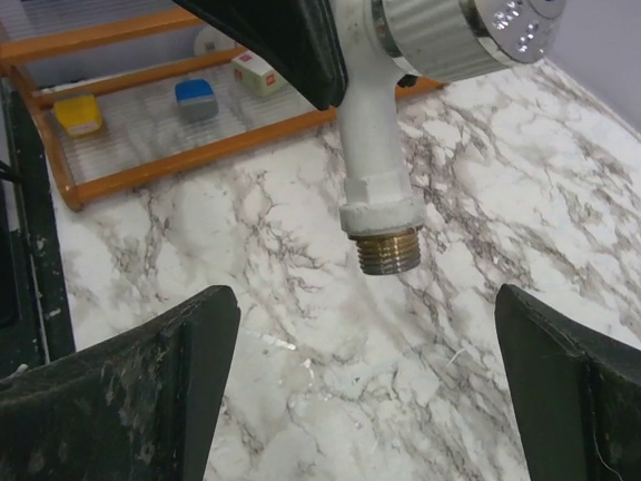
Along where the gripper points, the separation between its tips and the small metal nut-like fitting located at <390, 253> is 0.007 m.
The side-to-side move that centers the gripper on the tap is 0.002 m to the left.
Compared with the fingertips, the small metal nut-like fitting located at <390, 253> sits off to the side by 0.008 m to the right.
